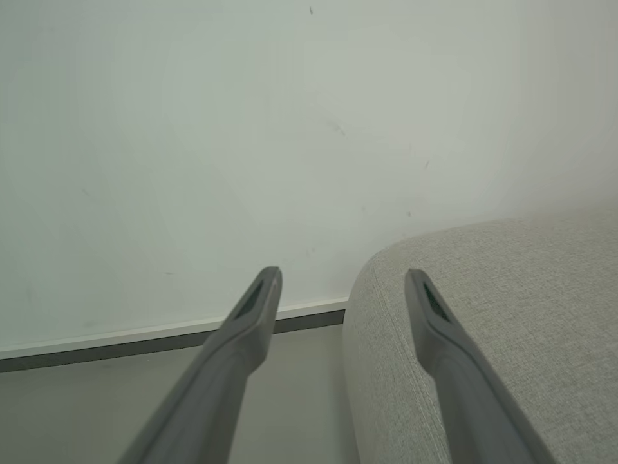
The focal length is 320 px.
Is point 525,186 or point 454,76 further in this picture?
point 525,186

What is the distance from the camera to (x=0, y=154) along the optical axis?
21.16 inches

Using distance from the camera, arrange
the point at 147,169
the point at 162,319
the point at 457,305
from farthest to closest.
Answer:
the point at 162,319 > the point at 147,169 > the point at 457,305

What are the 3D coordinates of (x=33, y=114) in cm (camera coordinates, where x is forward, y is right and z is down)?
(51.5, -40.9, -17.4)

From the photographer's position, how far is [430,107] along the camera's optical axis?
20.59 inches

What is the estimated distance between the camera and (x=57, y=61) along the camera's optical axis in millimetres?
486

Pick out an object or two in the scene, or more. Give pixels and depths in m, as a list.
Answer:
- white wall (192, 129): 0.532 m

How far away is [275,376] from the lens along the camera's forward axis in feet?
2.029

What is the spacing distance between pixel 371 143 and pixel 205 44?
0.933ft

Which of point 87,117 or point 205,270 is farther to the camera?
point 205,270

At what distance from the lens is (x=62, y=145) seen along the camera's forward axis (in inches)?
21.10

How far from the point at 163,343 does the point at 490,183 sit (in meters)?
0.768

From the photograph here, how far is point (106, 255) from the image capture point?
624 millimetres

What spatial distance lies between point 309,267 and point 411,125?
0.330 meters

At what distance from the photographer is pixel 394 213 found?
0.609 m

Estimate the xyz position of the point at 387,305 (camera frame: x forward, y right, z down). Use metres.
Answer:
(0.286, 0.074, 0.069)

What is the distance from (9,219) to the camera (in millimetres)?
585

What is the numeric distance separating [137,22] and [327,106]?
0.281 m
